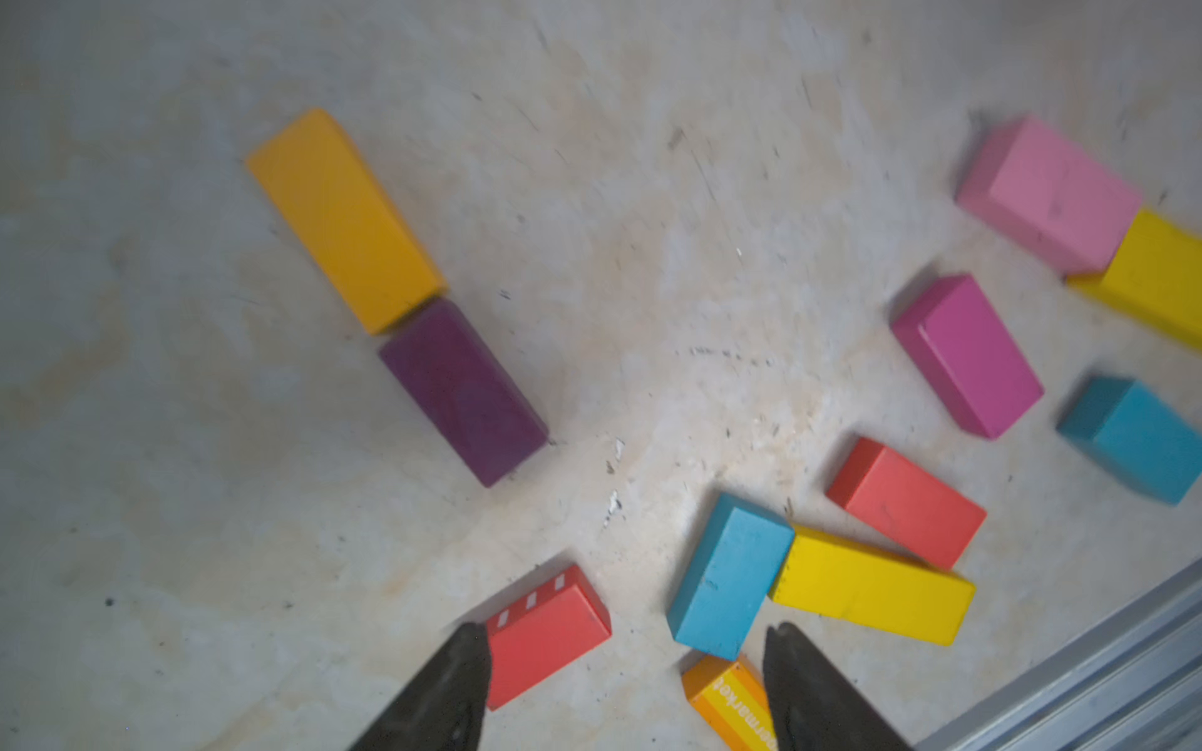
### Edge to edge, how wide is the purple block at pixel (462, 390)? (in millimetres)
30 mm

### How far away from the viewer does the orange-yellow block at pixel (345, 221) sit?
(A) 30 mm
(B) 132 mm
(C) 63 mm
B

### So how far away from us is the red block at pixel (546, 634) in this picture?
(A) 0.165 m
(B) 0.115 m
A

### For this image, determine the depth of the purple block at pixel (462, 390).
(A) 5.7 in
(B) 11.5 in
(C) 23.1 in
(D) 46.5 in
A

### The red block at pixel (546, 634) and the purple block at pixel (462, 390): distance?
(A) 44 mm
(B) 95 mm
B

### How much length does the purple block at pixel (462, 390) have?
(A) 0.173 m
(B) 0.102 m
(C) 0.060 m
C

